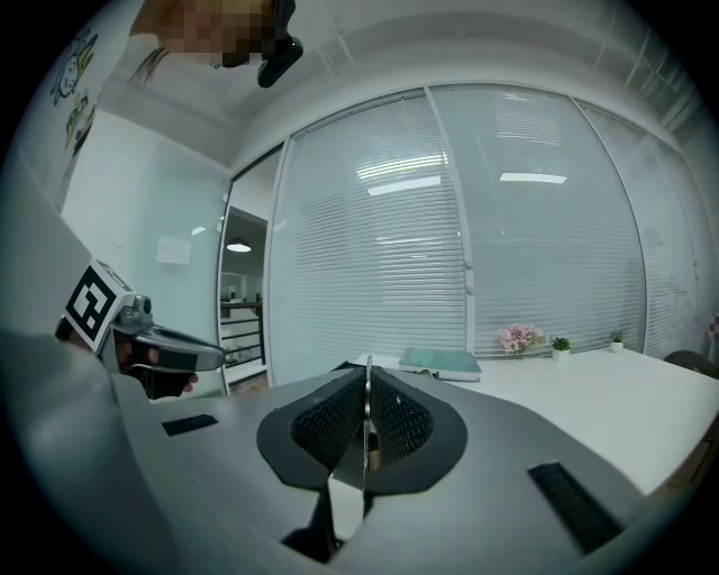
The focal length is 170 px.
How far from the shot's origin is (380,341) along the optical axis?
0.698 m

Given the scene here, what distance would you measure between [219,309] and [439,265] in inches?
76.23

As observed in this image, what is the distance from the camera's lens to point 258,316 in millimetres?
2118

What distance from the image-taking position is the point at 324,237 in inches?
33.81

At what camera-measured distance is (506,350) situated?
49.1 centimetres

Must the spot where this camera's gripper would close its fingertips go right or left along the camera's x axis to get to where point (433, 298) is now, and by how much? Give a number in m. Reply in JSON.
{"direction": "right", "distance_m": 0.283}

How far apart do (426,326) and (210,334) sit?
1.883m

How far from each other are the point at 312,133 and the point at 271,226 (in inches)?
31.57

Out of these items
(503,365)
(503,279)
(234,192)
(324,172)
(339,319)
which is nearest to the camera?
(503,365)

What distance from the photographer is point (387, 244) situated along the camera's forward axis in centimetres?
72.3

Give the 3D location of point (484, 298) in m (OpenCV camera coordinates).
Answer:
(0.453, 0.050, 0.548)

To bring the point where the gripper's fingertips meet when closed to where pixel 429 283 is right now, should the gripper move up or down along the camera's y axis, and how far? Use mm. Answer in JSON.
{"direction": "up", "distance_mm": 57}

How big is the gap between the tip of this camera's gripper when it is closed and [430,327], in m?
0.597

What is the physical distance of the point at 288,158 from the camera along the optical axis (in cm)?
107.2

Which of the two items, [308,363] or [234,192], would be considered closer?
[308,363]

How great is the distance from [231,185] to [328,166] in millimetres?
1477

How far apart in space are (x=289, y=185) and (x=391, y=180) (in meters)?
0.724

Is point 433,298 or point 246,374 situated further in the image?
point 246,374

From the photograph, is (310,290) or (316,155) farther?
(316,155)

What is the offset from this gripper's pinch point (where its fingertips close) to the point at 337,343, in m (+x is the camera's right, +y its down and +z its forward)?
(-0.110, 0.225, 0.670)

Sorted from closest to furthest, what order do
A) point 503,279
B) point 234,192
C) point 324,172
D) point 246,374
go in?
point 503,279 → point 324,172 → point 234,192 → point 246,374

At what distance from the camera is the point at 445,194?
0.635 meters

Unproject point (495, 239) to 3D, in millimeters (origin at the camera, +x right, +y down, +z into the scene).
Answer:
(513, -173, 541)

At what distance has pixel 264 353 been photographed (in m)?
2.074

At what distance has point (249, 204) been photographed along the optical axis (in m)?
1.817

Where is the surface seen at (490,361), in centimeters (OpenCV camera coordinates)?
(47.4, 28.3, 50.9)

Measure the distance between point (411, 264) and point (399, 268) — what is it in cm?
5.4
